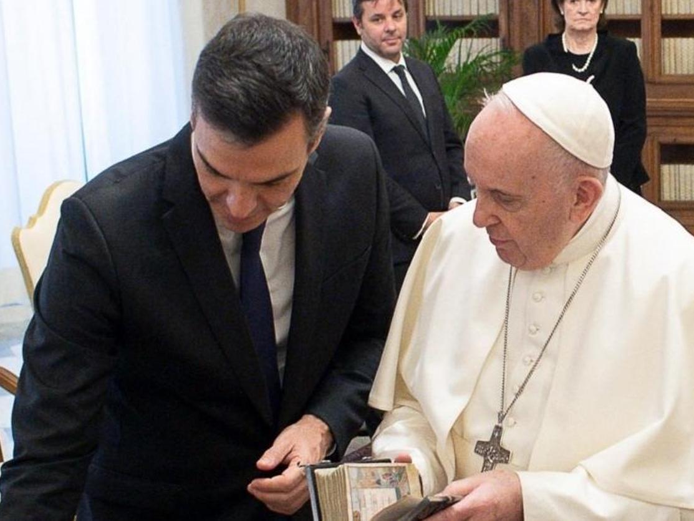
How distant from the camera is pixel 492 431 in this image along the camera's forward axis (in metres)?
2.53

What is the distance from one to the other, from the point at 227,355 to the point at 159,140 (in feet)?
23.3

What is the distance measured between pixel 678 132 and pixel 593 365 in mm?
7315

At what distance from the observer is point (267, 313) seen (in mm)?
2335

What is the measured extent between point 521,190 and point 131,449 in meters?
0.88

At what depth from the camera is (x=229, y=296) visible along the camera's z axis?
2251mm

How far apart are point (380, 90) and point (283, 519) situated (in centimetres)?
328

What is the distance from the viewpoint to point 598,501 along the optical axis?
2332 millimetres

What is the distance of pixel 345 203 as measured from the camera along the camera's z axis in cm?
245

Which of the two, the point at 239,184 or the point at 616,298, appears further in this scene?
the point at 616,298

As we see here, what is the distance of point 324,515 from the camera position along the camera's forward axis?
216 cm

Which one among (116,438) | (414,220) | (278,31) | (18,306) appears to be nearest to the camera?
(278,31)

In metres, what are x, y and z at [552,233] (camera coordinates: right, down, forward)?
(0.39, -0.05, 2.38)

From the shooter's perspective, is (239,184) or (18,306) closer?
(239,184)

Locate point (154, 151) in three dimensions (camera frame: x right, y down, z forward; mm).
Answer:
(-350, -197, 2273)

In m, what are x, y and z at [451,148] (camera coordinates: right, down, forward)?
(0.50, -0.53, 5.93)

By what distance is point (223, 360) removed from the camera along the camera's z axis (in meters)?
2.28

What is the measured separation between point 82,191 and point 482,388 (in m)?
0.92

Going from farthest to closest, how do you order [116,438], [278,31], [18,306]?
[18,306] > [116,438] > [278,31]

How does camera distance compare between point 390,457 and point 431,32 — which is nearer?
point 390,457

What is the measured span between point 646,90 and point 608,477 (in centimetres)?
759

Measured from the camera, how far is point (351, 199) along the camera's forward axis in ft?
8.08

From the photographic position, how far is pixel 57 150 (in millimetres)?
8667
